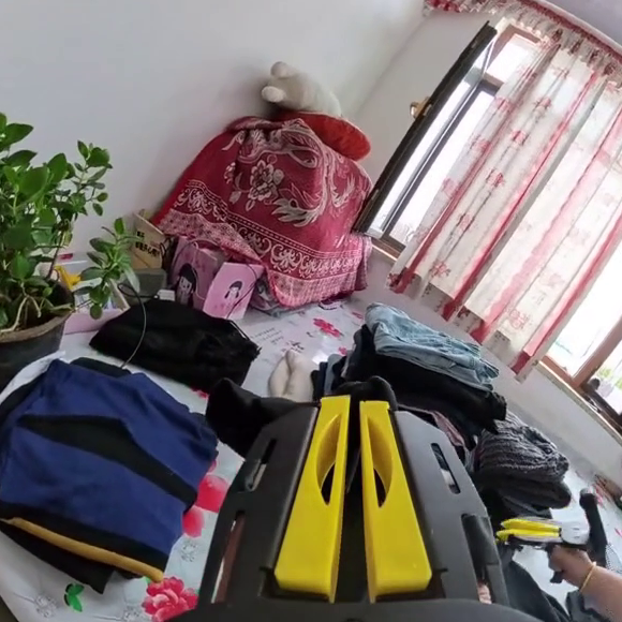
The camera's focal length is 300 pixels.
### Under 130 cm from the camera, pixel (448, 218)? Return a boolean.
false

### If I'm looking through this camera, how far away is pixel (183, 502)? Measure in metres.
I'd say 0.420 m.

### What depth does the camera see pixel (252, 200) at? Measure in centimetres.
Looks like 133.0 cm.

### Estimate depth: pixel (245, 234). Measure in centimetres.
133.4 cm from the camera.

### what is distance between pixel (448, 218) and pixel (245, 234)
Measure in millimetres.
I'd say 1409 mm.

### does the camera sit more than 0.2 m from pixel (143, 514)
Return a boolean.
true

